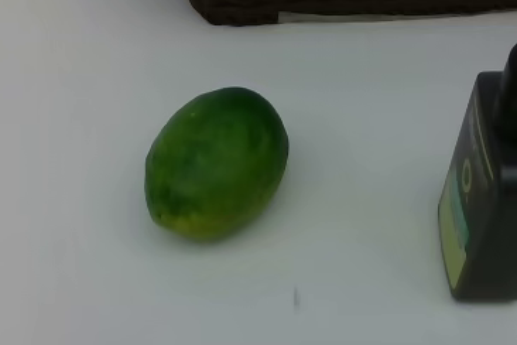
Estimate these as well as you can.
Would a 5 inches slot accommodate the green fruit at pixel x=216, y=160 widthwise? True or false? true
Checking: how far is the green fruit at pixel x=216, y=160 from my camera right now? 15.4 inches
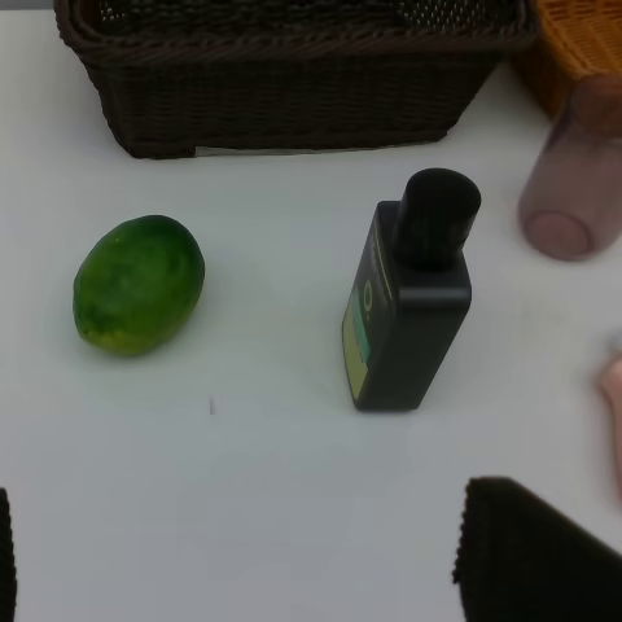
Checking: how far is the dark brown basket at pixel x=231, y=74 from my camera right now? 18.2 inches
